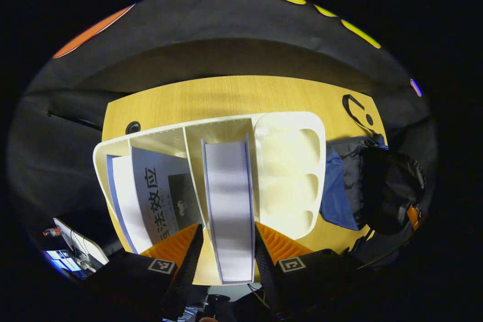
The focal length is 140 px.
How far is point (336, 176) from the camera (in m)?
0.32
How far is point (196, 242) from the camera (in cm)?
11.0
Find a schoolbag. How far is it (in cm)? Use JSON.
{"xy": [338, 190], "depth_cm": 31.8}
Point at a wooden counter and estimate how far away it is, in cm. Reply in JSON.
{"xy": [220, 97], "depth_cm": 31.1}
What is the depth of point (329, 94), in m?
0.33
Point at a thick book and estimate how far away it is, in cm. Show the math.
Position in the image: (229, 204)
Edges: (208, 212), (253, 207)
Apparent size = √((253 − 208)² + (212 − 207)²) = 45 px
Actual size ≈ 3.9 cm
Distance = focal length × actual size / apparent size = 140 × 3.9 / 45 = 12.1 cm
